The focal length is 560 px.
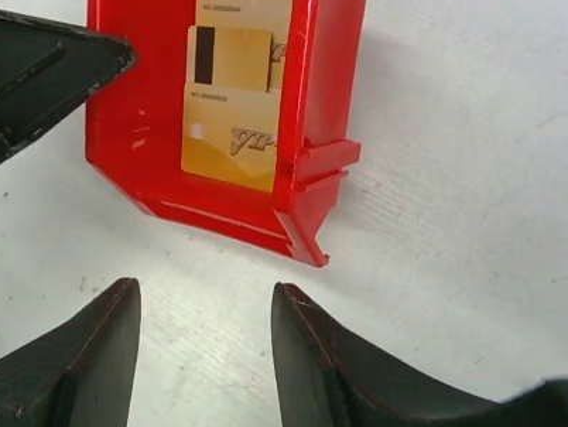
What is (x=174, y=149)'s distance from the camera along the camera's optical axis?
330mm

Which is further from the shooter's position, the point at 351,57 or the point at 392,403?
the point at 351,57

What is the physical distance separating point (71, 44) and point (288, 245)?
140 millimetres

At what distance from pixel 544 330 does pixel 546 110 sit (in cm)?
13.9

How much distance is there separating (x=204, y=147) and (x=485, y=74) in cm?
19.3

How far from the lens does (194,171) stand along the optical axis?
0.330 metres

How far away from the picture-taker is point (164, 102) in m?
0.314

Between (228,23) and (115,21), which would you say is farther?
(228,23)

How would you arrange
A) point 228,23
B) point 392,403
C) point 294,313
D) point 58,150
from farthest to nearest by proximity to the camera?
point 58,150 → point 228,23 → point 294,313 → point 392,403

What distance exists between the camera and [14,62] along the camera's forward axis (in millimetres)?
232

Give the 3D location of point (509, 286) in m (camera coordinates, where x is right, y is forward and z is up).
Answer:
(0.143, 0.374, -0.047)

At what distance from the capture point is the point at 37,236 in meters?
0.415

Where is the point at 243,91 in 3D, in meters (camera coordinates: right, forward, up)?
(-0.023, 0.306, 0.067)

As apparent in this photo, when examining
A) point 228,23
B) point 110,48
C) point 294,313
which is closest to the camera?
point 294,313

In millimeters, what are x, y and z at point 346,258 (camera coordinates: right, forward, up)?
(42, 386, -30)

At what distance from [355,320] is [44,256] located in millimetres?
238

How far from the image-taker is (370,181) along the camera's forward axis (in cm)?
38.7

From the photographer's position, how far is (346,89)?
0.283m

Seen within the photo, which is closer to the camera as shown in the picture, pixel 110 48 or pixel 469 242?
pixel 110 48

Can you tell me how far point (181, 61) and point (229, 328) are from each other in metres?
0.187

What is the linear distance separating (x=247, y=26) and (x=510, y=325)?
0.248 meters

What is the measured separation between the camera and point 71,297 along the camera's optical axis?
0.409 metres

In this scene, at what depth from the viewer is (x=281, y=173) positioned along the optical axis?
239mm
